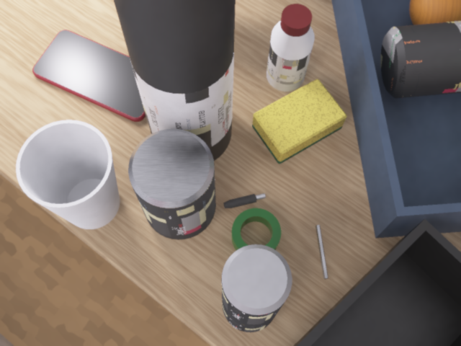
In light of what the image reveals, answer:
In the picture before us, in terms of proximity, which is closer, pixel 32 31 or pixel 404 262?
pixel 404 262

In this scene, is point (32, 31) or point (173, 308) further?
point (32, 31)

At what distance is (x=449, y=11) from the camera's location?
592mm

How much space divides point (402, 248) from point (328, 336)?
0.113 meters

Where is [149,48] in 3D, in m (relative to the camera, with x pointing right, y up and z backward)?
(-0.058, 0.089, -0.388)

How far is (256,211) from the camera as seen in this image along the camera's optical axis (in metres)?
0.545

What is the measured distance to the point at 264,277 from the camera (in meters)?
0.405

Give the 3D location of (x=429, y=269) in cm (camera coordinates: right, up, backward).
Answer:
(19.3, -9.3, -52.7)

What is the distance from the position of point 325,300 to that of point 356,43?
0.269 metres

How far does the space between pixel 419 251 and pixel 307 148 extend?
0.519 feet

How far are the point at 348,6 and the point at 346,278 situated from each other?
293mm

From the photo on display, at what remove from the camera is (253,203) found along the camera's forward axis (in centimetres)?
56.8

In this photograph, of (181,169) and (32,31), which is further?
(32,31)

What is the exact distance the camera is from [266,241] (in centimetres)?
55.3

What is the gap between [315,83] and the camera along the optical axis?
58.9 centimetres

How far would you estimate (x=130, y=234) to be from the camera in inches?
21.82

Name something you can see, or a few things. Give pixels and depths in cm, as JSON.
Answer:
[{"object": "cup", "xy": [70, 173], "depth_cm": 54.9}, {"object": "can", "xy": [254, 287], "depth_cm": 40.2}]

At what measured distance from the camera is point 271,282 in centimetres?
40.4
